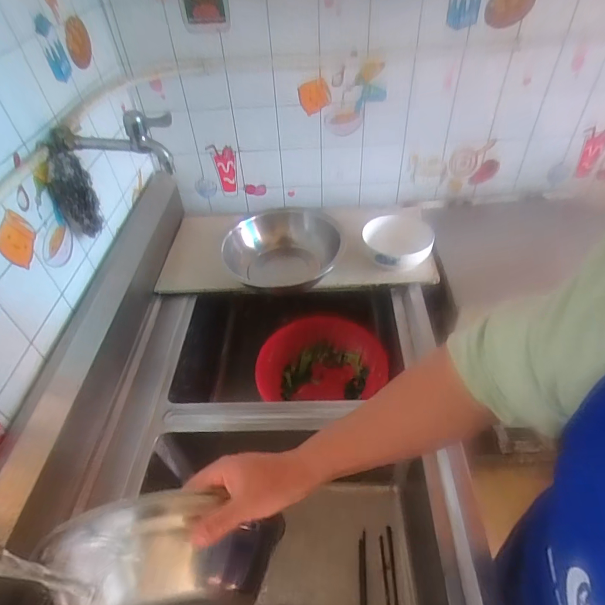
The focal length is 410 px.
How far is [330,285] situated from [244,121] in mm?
411

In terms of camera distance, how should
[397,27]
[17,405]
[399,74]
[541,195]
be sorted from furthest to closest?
[541,195]
[399,74]
[397,27]
[17,405]

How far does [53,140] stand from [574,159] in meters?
1.07

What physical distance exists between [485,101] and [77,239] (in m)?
0.85

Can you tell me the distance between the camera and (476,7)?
0.72 m

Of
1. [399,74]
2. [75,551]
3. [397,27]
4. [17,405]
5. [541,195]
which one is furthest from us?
[541,195]

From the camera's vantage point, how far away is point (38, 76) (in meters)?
0.61

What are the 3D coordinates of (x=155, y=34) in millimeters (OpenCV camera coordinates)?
(-290, -529, 808)

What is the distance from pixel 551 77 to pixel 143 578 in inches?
41.78

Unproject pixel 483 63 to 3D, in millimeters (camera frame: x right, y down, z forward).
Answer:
(342, -451, 773)

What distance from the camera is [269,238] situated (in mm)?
917

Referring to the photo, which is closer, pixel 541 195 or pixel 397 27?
pixel 397 27

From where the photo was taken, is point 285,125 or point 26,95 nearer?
point 26,95

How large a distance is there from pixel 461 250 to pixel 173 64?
2.362ft

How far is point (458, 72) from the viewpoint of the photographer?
0.82m

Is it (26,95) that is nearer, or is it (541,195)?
(26,95)

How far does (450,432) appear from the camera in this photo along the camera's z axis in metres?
0.39

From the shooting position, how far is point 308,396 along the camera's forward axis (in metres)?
0.97

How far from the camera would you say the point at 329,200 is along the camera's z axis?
110.8 centimetres

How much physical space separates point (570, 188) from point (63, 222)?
3.622ft

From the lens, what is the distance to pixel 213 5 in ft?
2.57

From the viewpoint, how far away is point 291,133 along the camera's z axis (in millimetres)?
928

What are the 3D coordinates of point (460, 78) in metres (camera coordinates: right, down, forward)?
(0.310, -0.440, 0.803)
